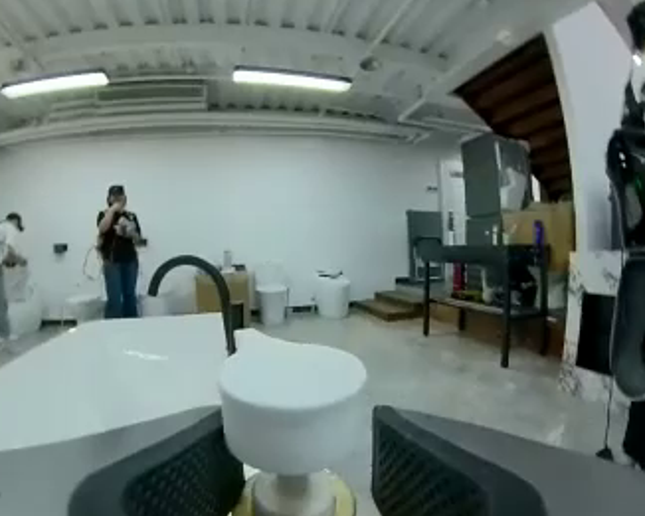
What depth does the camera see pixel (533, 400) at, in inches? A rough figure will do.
about 54 in
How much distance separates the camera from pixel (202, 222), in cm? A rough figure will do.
about 363 cm
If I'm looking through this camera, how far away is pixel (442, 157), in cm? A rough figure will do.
about 469 cm
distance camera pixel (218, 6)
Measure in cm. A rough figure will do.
about 195 cm
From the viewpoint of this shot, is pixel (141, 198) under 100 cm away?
nope
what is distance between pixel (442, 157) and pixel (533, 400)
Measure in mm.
about 4204 mm
